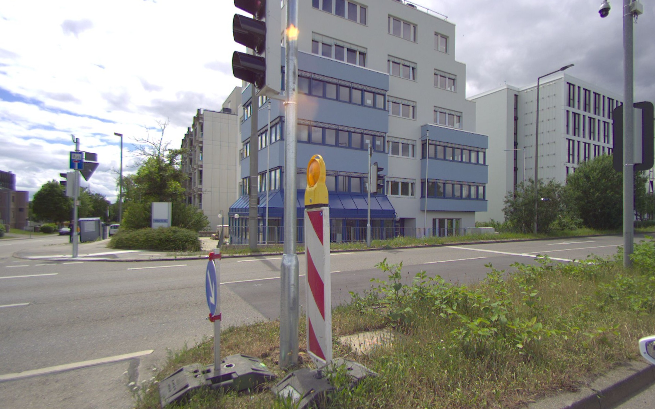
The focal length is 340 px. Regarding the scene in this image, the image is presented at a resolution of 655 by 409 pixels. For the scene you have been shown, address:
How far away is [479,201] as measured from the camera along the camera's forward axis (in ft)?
119

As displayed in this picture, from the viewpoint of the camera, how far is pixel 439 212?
113 feet

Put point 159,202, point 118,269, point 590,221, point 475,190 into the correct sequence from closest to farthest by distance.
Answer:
point 118,269 < point 159,202 < point 590,221 < point 475,190

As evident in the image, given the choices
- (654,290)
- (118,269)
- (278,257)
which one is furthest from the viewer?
(278,257)

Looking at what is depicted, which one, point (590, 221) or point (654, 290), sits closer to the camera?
point (654, 290)

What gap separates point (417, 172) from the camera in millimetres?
33076

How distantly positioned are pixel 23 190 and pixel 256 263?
78570mm

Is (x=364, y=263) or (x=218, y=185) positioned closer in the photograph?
(x=364, y=263)

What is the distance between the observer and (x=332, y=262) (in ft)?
31.9

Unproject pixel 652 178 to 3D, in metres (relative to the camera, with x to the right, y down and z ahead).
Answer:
(60.24, -5.11, 62.79)

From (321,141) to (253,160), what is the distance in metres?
14.3

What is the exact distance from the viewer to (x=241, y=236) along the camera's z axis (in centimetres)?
2949

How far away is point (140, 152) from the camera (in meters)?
19.4

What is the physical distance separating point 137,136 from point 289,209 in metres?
19.1

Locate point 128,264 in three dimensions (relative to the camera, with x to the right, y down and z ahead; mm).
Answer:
(-5816, 1604, 9679)

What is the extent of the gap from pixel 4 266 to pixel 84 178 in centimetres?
466

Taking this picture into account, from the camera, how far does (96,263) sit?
10059mm

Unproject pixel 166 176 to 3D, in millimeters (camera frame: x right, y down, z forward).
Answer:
(-9155, -1670, 18780)

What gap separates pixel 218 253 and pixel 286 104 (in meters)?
10.00

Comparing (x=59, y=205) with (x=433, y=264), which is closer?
(x=433, y=264)

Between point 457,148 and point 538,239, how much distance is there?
76.9 ft

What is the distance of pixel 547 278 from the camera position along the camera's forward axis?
5.64 metres

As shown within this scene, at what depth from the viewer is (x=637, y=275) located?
575 centimetres
